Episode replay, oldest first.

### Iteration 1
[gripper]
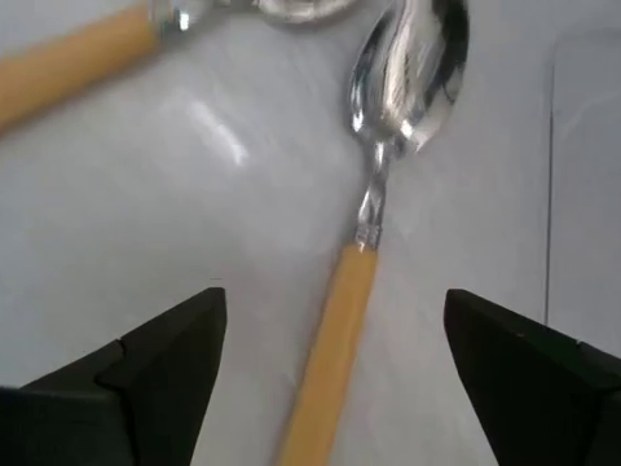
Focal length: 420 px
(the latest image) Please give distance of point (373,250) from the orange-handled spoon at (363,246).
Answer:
0.4cm

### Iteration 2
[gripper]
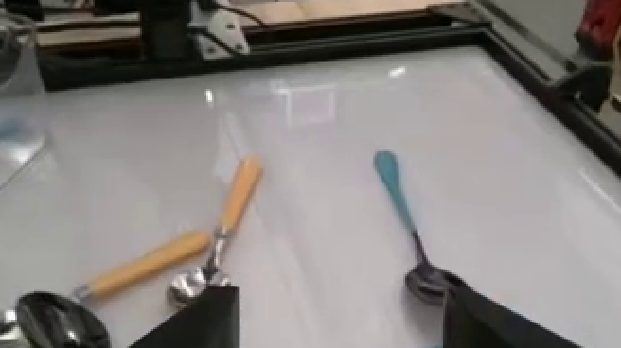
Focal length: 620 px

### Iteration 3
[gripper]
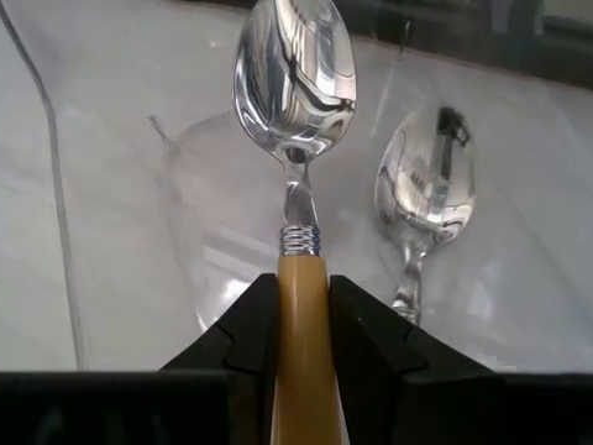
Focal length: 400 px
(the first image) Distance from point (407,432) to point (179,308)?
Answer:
12.8cm
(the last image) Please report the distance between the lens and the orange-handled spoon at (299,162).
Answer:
13.6cm

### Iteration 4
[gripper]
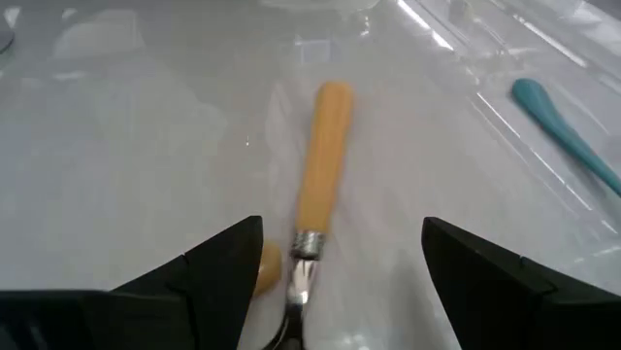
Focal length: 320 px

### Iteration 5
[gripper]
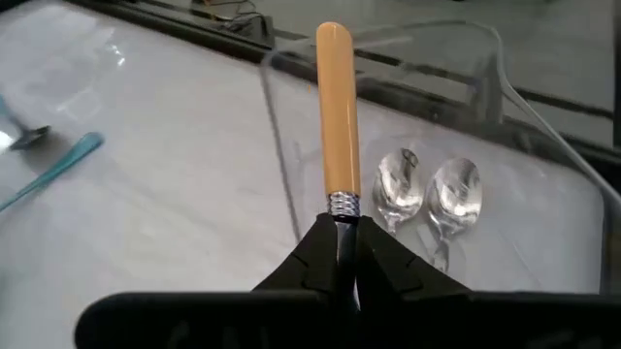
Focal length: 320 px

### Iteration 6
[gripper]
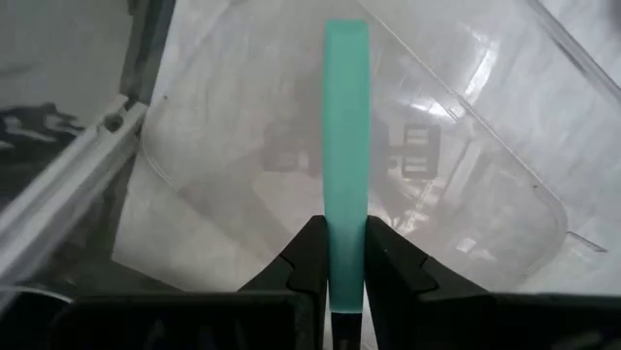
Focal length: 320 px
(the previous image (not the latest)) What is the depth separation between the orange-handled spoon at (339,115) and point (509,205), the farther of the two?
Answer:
13.6cm
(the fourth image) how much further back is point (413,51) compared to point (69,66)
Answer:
3.3cm
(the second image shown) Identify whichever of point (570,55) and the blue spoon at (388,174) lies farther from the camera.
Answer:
Point (570,55)
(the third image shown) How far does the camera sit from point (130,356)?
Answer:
16.9cm
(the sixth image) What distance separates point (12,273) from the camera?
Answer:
13.5cm
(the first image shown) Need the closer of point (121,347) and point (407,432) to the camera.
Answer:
Point (121,347)
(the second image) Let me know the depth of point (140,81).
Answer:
64.7cm
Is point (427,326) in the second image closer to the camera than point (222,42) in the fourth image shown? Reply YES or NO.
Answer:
NO
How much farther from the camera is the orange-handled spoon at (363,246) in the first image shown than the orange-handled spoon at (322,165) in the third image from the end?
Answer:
3.0cm
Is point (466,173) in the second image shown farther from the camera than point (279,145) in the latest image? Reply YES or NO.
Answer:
YES
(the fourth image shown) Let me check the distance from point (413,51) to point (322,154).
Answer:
12.1cm
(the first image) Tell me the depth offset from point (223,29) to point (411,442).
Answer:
2.5cm
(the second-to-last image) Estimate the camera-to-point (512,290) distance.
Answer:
21.4cm
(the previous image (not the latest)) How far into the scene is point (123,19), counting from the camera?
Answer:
47.8cm
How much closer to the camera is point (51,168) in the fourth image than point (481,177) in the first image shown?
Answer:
4.6cm
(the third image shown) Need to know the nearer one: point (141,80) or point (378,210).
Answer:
Point (378,210)
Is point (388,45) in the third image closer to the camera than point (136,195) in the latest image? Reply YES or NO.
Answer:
NO
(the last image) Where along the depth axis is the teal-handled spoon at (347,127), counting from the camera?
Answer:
9.3cm
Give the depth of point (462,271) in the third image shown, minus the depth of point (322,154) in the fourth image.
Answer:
3.1cm
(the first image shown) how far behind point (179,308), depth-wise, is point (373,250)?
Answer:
7.5cm
